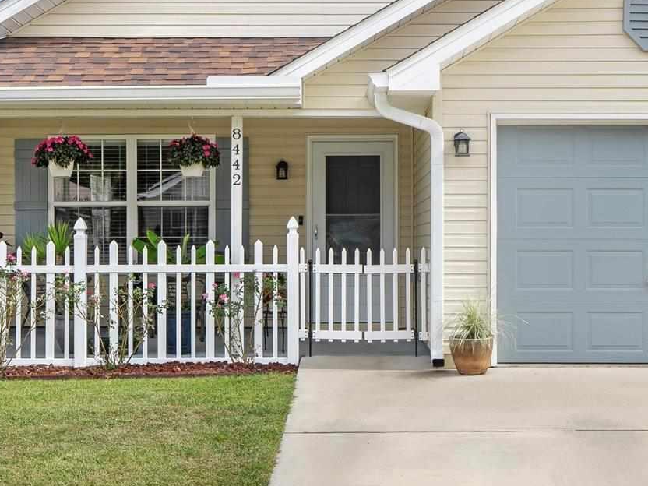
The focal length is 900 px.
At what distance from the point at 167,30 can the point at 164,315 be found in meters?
3.99

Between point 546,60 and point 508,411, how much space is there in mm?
3395

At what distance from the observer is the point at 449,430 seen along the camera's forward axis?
606 cm

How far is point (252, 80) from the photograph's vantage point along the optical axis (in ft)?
28.2

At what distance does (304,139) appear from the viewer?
10.9 m

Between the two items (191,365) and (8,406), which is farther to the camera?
(191,365)

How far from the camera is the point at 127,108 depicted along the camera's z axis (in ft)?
29.6

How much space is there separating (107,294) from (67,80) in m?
2.23

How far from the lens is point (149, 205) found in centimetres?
1062

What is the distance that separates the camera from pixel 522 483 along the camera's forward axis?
16.3 ft

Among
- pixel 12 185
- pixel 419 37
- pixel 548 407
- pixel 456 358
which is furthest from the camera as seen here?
pixel 12 185

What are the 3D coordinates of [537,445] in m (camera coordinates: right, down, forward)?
(1.34, 1.27, 5.67)

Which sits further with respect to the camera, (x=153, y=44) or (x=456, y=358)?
(x=153, y=44)

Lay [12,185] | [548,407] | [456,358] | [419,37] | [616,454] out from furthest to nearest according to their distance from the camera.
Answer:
[12,185]
[419,37]
[456,358]
[548,407]
[616,454]

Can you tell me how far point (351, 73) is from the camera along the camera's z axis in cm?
926

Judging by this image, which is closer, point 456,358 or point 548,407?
point 548,407

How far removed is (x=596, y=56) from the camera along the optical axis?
8.12 meters

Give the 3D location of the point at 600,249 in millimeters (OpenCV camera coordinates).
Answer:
(2559, 55, 8220)

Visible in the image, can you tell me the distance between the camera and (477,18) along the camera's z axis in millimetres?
7874

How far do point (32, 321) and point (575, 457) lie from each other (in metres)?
5.40

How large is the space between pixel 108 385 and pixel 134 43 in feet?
14.6

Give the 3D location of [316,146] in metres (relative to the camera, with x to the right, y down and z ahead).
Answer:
(-0.09, -1.19, 10.97)

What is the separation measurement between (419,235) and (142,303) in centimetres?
327
